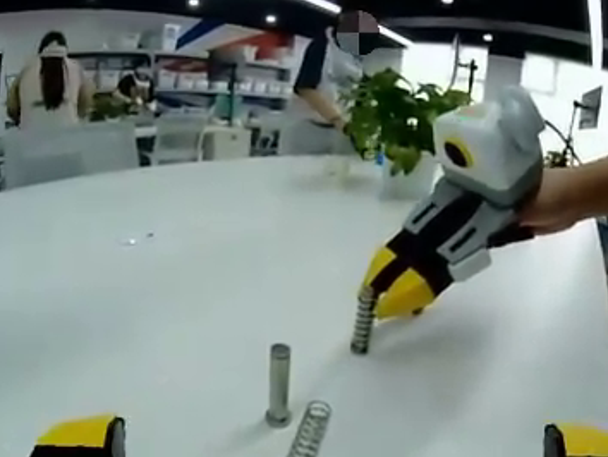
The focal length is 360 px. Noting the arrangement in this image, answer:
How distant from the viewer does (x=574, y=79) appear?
3.648 metres

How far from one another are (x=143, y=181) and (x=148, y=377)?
750 millimetres

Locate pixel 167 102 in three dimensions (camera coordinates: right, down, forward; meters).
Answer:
(-1.909, -1.751, 4.580)

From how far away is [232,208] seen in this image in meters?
0.664

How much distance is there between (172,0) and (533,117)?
213.24 inches

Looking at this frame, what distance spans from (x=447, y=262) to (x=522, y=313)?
0.194m

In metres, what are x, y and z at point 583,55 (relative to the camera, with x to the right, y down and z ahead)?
(3.754, -2.547, 3.529)

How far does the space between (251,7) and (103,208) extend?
17.336 ft

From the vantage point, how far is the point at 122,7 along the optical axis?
12.481ft

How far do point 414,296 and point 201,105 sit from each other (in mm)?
5155

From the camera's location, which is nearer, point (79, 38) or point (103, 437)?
point (103, 437)

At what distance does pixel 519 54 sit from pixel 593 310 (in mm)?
5391

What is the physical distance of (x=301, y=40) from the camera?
17.829 feet

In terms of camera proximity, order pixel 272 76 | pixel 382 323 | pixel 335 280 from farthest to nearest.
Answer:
pixel 272 76, pixel 335 280, pixel 382 323

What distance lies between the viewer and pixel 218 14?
455.2 centimetres

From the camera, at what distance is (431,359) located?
10.76 inches

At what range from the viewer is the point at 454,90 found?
0.830 meters

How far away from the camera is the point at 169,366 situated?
0.245 metres

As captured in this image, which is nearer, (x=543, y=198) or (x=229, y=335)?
(x=543, y=198)

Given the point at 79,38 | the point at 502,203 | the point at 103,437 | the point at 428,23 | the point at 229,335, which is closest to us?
the point at 103,437

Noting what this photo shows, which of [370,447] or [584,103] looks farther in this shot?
[584,103]

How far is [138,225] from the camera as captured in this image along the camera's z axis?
0.543 meters

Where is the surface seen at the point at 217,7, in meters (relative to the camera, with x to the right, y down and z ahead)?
(-1.335, -3.209, 4.494)
